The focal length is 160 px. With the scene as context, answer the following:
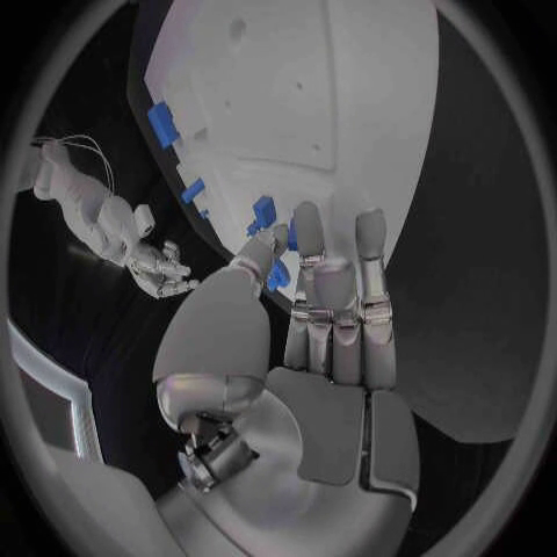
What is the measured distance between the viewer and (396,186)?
3.13 inches

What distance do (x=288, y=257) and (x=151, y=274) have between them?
312mm

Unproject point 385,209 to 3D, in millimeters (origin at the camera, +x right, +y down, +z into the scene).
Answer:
(74, -40, 95)

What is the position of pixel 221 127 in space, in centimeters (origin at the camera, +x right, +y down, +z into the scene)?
(-6.2, -12.5, 12.9)

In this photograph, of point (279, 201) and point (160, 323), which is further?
point (160, 323)

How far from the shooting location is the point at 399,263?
0.375 feet

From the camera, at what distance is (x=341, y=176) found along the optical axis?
10.0 cm

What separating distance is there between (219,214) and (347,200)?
21.9cm

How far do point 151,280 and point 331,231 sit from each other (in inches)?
14.57

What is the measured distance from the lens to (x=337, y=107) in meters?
0.071

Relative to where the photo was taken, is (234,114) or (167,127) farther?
(167,127)

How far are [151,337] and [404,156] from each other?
1288 mm

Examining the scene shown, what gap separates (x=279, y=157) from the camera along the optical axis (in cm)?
11.3

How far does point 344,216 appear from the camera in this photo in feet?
0.393

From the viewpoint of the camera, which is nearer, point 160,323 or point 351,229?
point 351,229

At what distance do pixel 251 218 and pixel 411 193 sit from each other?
18.4 centimetres

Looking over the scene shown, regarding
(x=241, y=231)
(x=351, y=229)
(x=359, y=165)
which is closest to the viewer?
(x=359, y=165)

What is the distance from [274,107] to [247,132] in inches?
1.47

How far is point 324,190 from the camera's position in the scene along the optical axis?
0.113m

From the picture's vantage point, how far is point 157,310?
3.047 ft

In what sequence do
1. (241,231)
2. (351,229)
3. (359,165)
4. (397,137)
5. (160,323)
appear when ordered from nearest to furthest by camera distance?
(397,137), (359,165), (351,229), (241,231), (160,323)

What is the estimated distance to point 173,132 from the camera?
17.0cm

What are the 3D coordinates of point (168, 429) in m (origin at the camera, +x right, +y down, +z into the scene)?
(-0.593, 0.636, 0.565)
